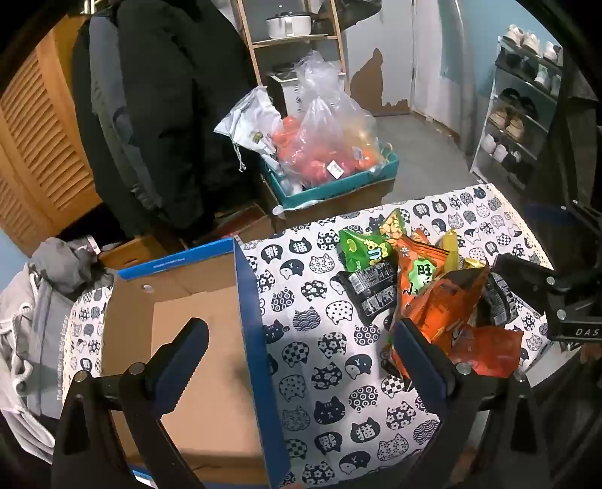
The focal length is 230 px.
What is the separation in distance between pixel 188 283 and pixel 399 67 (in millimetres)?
1927

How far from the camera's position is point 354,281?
32.5 centimetres

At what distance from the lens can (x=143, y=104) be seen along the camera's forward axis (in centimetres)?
33.2

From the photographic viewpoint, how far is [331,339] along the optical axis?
1.005ft

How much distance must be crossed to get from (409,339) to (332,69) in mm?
515

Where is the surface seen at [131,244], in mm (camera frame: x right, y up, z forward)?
(-641, 34, 711)

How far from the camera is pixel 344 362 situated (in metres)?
0.29

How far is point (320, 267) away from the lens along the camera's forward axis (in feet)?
1.25

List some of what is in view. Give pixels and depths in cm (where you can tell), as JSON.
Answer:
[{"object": "orange packet", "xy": [444, 316], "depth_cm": 20.1}, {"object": "shoe rack", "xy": [523, 109]}, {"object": "empty blue cardboard box", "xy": [219, 382], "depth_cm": 29.0}]

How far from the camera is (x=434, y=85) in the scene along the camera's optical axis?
45.79 inches

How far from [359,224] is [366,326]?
18.7cm

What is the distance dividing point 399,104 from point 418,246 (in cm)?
180.4

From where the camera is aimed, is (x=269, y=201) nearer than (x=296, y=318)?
No

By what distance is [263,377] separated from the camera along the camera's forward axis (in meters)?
0.24

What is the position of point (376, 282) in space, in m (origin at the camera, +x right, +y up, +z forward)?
(0.113, -0.042, 0.324)

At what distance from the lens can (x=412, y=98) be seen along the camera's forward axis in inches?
56.16

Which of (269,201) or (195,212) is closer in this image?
(195,212)

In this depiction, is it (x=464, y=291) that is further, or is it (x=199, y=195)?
(x=199, y=195)
